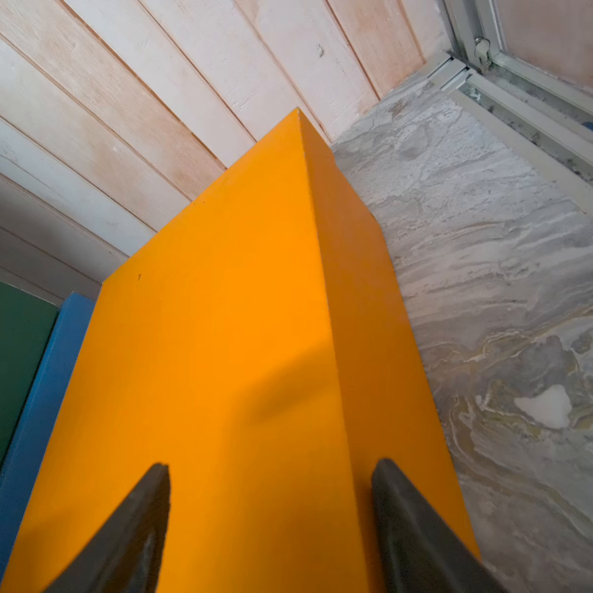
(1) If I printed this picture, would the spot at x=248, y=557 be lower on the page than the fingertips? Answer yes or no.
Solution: Yes.
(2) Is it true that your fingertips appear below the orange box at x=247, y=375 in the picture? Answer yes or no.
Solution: Yes.
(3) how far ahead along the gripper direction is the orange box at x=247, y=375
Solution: 4.8 centimeters.
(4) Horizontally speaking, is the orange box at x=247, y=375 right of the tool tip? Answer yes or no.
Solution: No.
